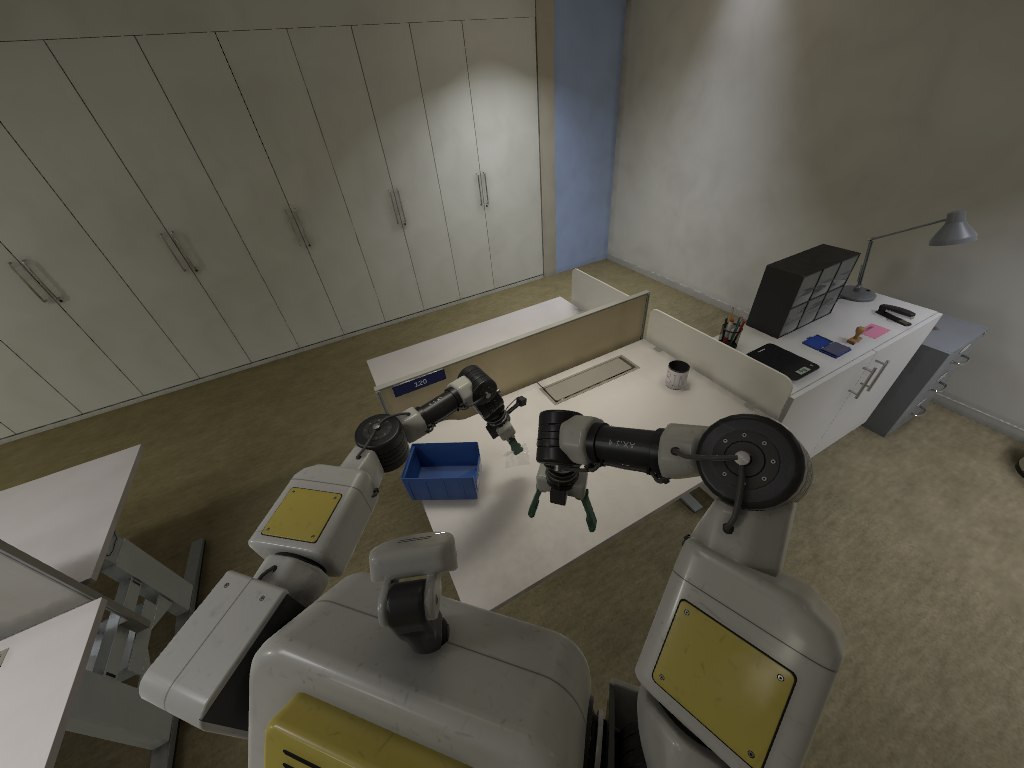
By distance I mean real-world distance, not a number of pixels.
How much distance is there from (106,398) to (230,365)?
0.873m

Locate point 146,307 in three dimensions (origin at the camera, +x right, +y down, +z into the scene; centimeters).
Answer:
(-275.9, -57.7, 281.2)

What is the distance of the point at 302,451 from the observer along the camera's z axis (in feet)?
8.251

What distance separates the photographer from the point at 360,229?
321.0cm

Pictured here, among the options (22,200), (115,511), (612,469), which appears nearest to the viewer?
(612,469)

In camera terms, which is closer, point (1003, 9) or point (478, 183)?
point (1003, 9)

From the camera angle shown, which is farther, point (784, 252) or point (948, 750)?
point (784, 252)

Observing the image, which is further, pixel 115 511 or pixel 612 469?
pixel 115 511

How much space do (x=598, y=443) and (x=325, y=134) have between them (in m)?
3.317

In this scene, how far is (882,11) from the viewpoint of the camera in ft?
6.561

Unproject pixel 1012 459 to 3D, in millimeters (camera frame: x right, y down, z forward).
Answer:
(2714, 409, 2020)

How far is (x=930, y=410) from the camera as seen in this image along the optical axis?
2.333m

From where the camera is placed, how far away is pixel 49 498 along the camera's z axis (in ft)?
5.095

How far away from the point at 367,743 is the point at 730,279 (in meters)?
3.829

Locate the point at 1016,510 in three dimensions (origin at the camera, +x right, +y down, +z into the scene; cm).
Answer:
(244.5, 61.3, 180.5)

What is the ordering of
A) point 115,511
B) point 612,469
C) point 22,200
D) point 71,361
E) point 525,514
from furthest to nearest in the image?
point 71,361 > point 22,200 > point 115,511 > point 612,469 > point 525,514

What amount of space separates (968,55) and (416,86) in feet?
10.551

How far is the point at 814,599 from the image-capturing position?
0.364 metres

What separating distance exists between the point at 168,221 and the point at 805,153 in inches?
173.88

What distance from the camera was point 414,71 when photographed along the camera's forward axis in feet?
9.248

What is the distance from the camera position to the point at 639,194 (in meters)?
3.872

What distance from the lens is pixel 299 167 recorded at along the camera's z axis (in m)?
2.799

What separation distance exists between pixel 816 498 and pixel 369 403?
2.861 meters
